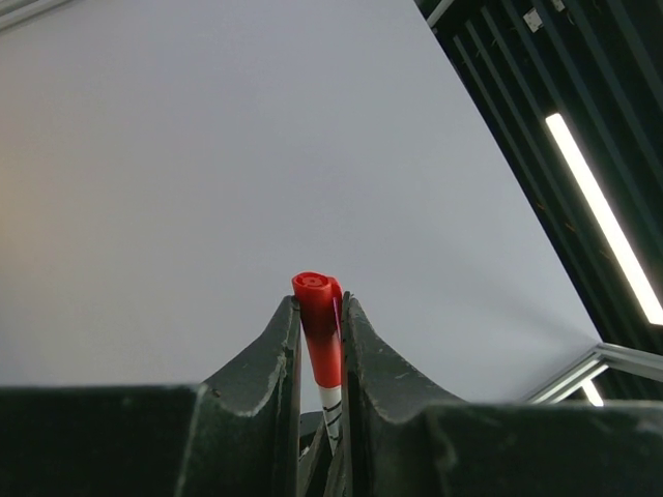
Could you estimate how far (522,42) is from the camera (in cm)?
226.0

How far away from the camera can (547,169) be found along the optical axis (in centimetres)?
249.1

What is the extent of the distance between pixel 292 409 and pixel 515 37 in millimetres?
2709

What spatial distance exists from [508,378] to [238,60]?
2.470 feet

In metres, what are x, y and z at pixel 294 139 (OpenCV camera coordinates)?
(-0.065, -0.191, 0.780)

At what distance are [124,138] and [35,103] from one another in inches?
5.88

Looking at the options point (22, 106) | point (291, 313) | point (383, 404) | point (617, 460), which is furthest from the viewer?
point (22, 106)

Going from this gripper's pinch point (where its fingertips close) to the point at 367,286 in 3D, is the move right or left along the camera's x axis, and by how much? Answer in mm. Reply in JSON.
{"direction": "right", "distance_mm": 66}

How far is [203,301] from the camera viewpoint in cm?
74.5

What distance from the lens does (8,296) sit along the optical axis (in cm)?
69.1

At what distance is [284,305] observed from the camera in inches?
5.43

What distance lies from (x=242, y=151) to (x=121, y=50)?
261mm

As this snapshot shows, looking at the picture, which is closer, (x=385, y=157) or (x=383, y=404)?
(x=383, y=404)

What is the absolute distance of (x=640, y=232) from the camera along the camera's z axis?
2.239 metres

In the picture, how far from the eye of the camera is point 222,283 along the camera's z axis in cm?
75.2

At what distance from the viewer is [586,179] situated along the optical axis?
2.247 meters

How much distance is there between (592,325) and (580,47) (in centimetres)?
170.2

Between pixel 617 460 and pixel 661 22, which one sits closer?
pixel 617 460

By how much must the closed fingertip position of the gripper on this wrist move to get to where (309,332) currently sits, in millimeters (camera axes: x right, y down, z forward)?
(-4, 9, 1)

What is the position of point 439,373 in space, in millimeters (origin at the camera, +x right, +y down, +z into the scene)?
(196, 226, 815)

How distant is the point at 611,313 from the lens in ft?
8.645

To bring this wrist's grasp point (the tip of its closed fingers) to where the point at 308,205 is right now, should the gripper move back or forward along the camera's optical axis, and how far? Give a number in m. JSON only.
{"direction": "forward", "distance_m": 0.632}

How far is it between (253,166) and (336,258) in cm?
21.4

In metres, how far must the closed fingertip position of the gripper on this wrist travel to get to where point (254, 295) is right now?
0.628

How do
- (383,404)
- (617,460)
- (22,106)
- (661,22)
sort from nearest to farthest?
(617,460) < (383,404) < (22,106) < (661,22)

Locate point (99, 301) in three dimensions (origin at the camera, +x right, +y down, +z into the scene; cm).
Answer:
(-37.7, 8.7, 71.6)
